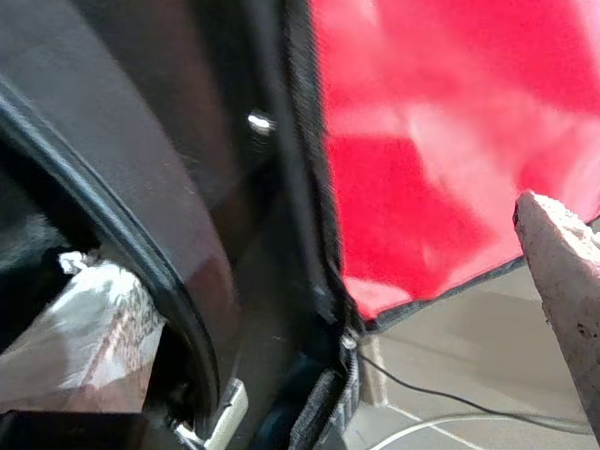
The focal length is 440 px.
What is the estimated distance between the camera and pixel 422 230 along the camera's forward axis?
0.705 ft

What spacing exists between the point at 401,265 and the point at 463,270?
0.034m

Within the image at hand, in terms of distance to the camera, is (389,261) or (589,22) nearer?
(589,22)

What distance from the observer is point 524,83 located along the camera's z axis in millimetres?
176

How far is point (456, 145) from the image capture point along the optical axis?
0.623 feet

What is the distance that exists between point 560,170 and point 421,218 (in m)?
0.069

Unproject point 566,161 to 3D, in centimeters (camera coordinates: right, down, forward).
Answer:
(12.5, -3.0, 19.9)

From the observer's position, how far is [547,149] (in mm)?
196

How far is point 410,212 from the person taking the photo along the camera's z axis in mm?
209

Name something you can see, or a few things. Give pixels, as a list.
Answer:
- case [104,141]

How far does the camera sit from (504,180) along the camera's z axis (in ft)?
0.665

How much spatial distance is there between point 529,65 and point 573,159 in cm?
5.7

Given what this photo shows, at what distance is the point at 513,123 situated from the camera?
0.187m

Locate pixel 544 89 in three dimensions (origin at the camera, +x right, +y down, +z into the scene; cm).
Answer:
(10.2, -5.6, 17.8)

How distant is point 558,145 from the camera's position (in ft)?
0.638

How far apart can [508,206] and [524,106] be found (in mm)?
52
